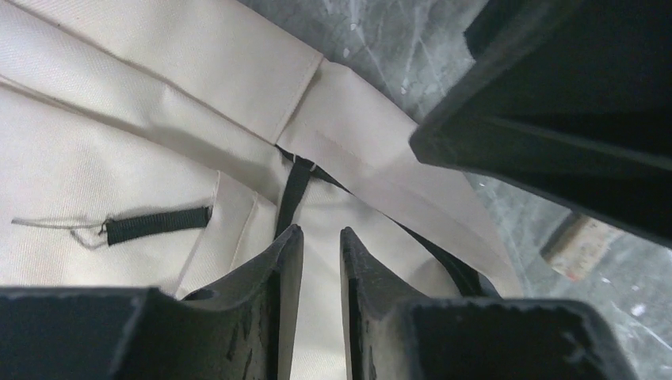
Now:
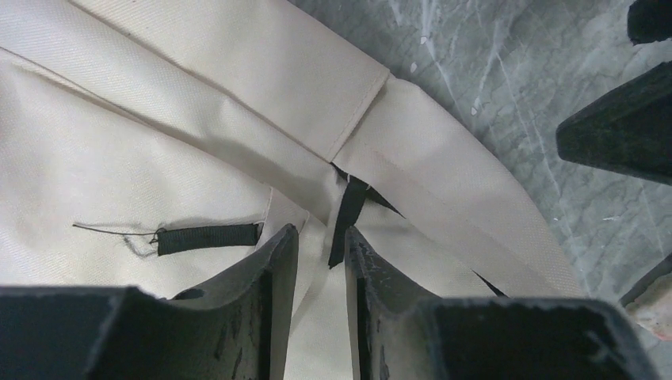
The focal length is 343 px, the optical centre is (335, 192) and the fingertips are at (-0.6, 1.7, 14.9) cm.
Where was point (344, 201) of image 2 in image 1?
[289, 180]
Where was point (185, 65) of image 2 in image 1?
[122, 55]
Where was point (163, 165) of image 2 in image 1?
[106, 155]
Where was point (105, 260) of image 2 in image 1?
[51, 255]
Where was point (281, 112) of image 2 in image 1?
[222, 99]
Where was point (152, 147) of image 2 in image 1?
[93, 139]
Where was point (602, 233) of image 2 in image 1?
[520, 194]
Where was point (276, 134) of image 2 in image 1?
[219, 120]
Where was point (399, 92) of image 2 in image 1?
[334, 74]
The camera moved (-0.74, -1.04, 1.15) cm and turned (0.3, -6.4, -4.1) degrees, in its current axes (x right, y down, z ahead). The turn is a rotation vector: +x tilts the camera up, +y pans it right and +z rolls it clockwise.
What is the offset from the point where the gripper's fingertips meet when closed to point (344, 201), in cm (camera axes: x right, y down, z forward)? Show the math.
Same point in image 1: (289, 180)
Lens distortion: small
With the camera's turn undone = (289, 180) rotated by (-0.3, 6.4, 4.1) degrees = (328, 180)
Disparity in y = 180 - 201 = -21 px
Pixels from centre = 180 - 192 = -12 px
Depth = (focal length * move down - pixels from centre * move ahead) / disparity = (343 * (-1.04) - (-12) * 1.15) / (-21) = (-356.72 - (-13.8)) / (-21) = -342.92 / (-21) = 16.3 cm
Right of the camera = (x - centre x) * depth / focal length = (344 - 335) * 16.3 / 343 = 0.4 cm
Down from the camera = (y - centre y) * depth / focal length = (201 - 192) * 16.3 / 343 = 0.4 cm
From the fingertips = (right, down, depth) - fingertips = (0.4, 0.4, 16.3) - (-0.6, 1.7, 14.9) = (1.0, -1.3, 1.4) cm
Would closing now pinch that exact spot? no
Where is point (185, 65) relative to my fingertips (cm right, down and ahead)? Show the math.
Same point in image 1: (122, 55)
Lens distortion: small
With the camera's turn undone = (122, 55) rotated by (-0.3, 6.4, 4.1) degrees = (182, 52)
Disparity in y = 52 - 65 = -13 px
Pixels from centre = 52 - 192 = -140 px
Depth = (focal length * move down - pixels from centre * move ahead) / disparity = (343 * (-1.04) - (-140) * 1.15) / (-13) = (-356.72 - (-161)) / (-13) = -195.72 / (-13) = 15.1 cm
Right of the camera = (x - centre x) * depth / focal length = (185 - 335) * 15.1 / 343 = -6.6 cm
Down from the camera = (y - centre y) * depth / focal length = (65 - 192) * 15.1 / 343 = -5.6 cm
From the fingertips = (right, down, depth) - fingertips = (-6.6, -5.6, 15.1) - (-0.6, 1.7, 14.9) = (-6.0, -7.3, 0.2) cm
Would closing now pinch that exact spot? no
